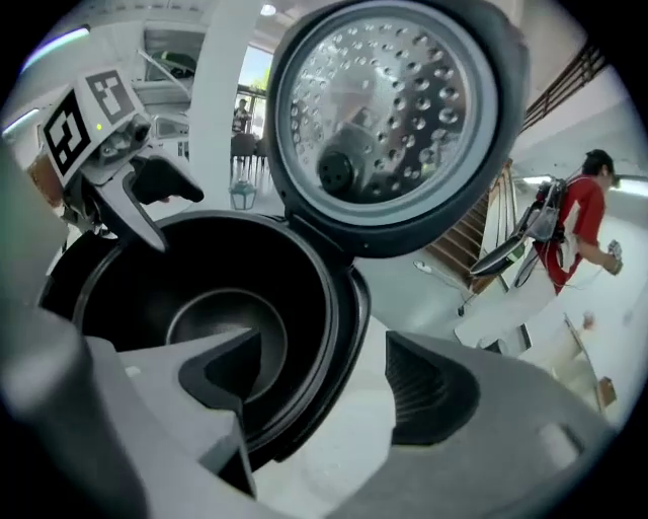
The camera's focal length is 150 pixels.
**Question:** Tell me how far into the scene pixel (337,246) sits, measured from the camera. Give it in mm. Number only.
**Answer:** 175

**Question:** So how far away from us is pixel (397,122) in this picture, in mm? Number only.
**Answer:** 89

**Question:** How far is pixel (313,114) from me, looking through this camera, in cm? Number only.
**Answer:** 13.4

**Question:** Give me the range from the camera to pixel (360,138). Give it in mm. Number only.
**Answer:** 116

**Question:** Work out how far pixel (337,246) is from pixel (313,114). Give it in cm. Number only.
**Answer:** 15.5

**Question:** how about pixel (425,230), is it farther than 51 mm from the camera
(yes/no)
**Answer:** yes

